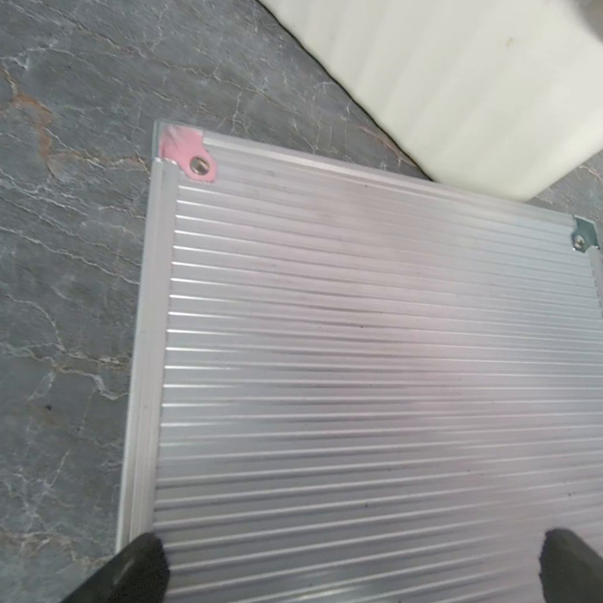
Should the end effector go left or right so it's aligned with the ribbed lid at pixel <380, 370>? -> right
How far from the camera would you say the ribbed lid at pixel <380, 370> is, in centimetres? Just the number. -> 17.7
